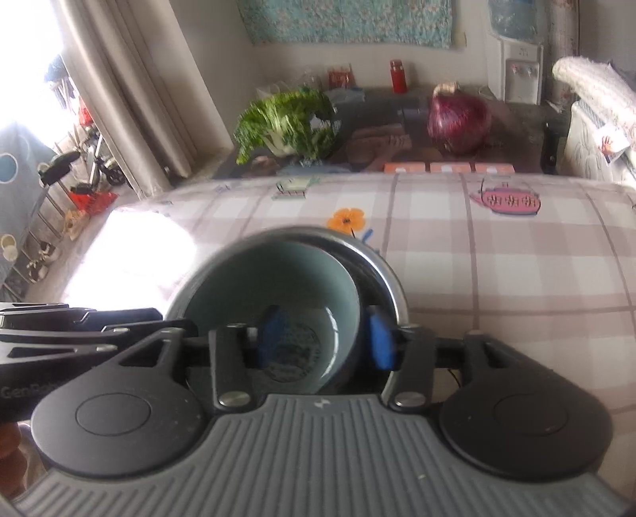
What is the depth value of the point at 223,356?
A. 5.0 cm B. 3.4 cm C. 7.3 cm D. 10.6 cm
C.
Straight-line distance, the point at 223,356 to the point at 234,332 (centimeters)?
1.5 cm.
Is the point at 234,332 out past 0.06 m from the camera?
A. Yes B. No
A.
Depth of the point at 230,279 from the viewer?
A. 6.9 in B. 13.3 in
A.
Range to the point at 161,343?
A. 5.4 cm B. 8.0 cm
B.
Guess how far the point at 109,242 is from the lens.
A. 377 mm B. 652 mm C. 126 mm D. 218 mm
A.
